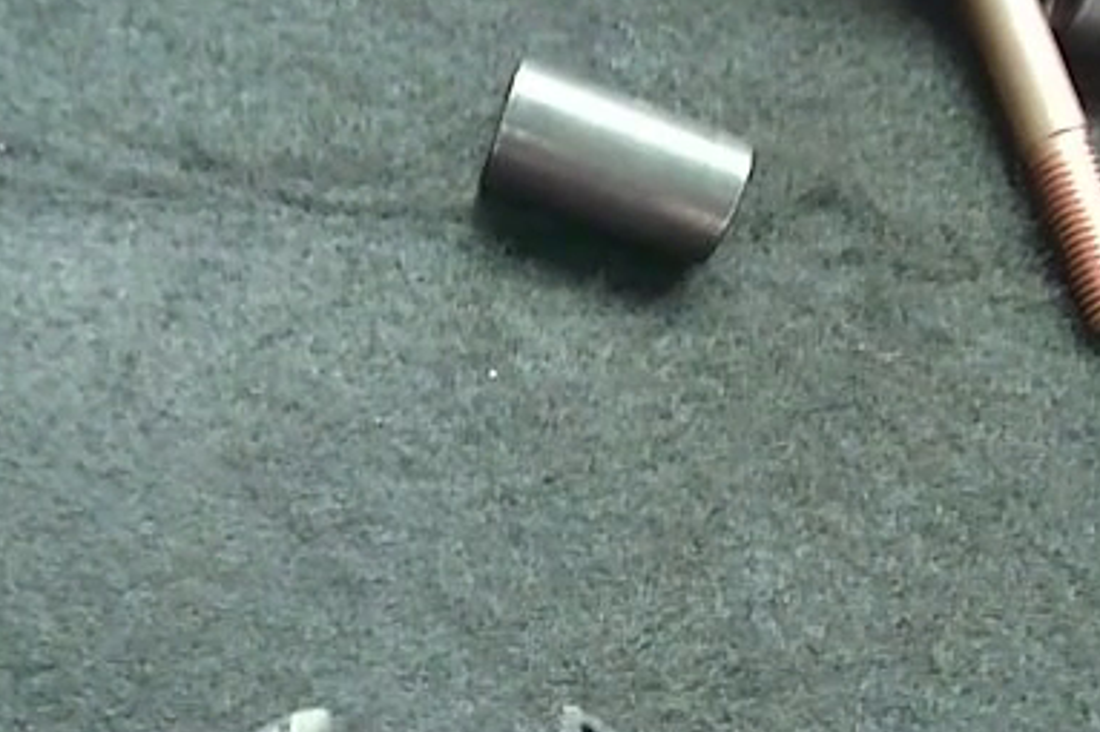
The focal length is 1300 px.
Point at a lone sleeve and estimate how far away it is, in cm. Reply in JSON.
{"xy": [621, 156], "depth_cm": 16.8}
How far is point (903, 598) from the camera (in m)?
0.17
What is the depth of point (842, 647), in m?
0.17
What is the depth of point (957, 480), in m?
0.18
